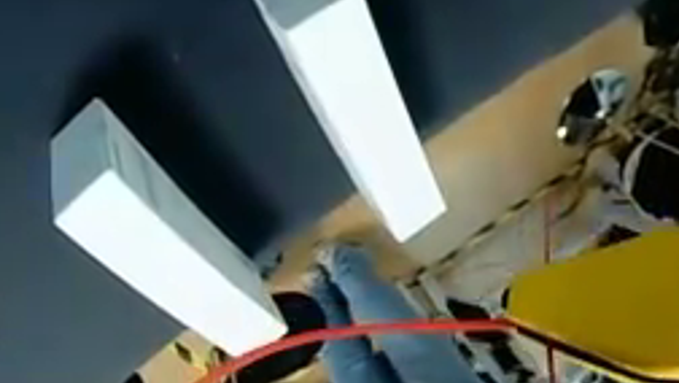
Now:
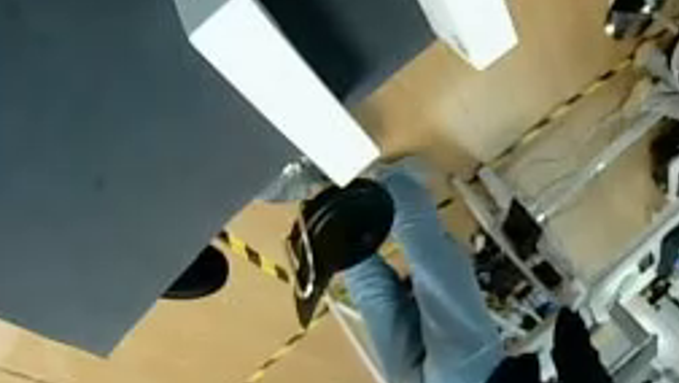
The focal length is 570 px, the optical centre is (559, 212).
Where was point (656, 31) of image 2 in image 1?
[609, 135]
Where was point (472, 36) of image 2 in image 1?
[390, 206]
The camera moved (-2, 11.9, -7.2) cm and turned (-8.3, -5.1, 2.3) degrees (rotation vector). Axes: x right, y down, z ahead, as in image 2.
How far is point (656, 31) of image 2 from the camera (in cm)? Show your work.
In image 1: (609, 135)
Lens distortion: too large to triangulate
Estimated depth ≈ 252.6 cm
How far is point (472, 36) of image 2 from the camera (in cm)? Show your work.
In image 1: (390, 206)
Lens distortion: too large to triangulate
Estimated depth ≈ 61.0 cm
